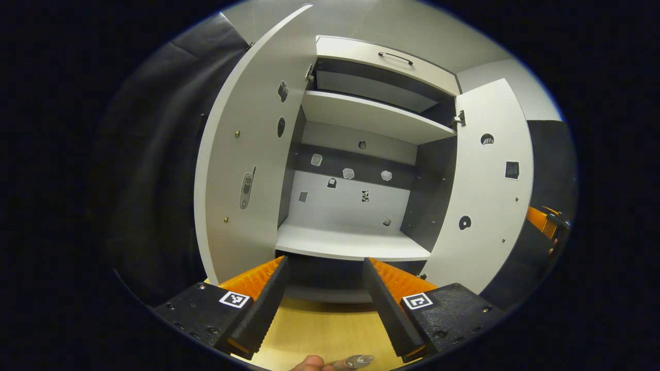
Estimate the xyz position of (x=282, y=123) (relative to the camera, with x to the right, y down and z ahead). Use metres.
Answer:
(-0.081, -0.127, 0.256)

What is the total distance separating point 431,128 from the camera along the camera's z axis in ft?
1.287

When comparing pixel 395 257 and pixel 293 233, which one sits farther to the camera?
pixel 293 233

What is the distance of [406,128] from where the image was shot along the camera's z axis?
1.528 ft

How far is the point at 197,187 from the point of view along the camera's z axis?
0.096 m

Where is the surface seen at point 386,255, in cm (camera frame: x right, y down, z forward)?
(14.9, 19.9, 38.4)

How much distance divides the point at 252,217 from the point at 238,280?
0.128 m

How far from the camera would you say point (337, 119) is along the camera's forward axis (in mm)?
535

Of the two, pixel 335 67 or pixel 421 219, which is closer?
pixel 335 67

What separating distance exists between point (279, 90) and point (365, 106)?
26.4 centimetres

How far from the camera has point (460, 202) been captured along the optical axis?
33.2 centimetres

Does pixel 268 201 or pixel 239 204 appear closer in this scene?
pixel 239 204

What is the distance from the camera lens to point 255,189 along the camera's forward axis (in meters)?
0.205

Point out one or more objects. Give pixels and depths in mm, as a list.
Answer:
- cabinet (360, 247): 422 mm

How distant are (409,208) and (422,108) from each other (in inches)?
19.28

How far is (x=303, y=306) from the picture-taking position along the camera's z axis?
1.402 feet

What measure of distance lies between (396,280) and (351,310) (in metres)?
0.527

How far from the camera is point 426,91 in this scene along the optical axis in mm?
387
